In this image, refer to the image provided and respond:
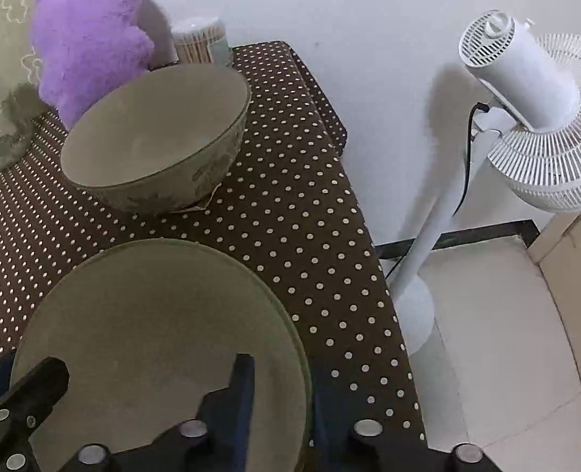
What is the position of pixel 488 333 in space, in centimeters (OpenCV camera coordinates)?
(60.5, 27.2, 84.2)

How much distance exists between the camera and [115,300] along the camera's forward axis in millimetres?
128

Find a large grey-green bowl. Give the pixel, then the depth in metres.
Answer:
(162, 343), 0.132 metres

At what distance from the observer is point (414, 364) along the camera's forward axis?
814mm

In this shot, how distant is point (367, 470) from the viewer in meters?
0.06

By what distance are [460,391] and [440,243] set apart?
462 millimetres

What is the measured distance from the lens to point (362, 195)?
71.7 centimetres

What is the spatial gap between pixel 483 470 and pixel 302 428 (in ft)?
0.18

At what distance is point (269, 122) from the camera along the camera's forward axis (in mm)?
276

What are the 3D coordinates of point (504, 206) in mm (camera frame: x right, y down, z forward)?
(667, -115, 882)

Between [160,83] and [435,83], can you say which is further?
[435,83]

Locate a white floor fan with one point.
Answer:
(549,117)

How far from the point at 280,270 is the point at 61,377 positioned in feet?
0.43

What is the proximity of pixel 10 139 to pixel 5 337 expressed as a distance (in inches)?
9.77

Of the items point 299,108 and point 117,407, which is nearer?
point 117,407

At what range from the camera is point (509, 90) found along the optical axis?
30.1cm

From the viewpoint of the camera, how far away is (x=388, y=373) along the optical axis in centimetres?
15.7

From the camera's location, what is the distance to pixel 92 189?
0.490ft

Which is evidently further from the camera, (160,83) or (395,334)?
(160,83)
